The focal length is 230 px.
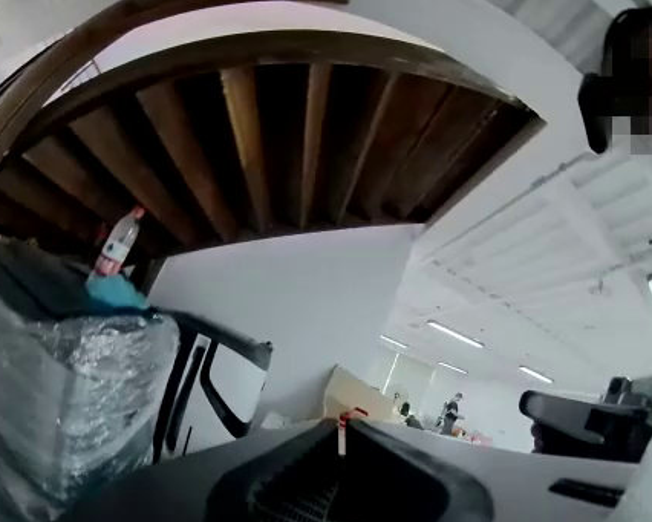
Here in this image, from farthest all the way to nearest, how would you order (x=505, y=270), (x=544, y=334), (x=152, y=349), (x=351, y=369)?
(x=544, y=334) → (x=505, y=270) → (x=351, y=369) → (x=152, y=349)

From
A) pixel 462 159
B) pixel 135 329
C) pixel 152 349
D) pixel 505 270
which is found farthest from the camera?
pixel 505 270

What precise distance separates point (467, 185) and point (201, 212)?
1.63m

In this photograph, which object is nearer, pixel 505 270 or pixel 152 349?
pixel 152 349

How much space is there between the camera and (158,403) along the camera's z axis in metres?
0.50

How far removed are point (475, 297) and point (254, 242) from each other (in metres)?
2.51

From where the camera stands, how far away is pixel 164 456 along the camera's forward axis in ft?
2.38

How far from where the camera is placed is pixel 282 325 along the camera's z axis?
1.56 meters

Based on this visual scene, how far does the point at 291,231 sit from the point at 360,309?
0.77m

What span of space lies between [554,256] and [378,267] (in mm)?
1560

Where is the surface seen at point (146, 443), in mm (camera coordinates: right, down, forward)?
(-515, 471, 426)

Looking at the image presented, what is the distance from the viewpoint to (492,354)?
12.121 ft

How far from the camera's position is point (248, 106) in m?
0.82

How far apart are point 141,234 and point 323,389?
5.333 ft

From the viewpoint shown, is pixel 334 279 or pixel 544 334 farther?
pixel 544 334

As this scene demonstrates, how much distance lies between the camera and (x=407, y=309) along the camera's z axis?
12.196 ft

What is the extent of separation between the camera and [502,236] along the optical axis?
166.2cm

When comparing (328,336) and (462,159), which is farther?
(328,336)

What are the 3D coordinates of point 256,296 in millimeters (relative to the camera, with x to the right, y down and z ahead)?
(-495, 240, 1596)

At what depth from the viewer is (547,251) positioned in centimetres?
148.6

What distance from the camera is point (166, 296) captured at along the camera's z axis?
1.55 metres

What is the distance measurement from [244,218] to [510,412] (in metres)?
6.68

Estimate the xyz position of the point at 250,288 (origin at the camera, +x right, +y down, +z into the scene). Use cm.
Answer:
(-54.0, 18.6, 160.5)
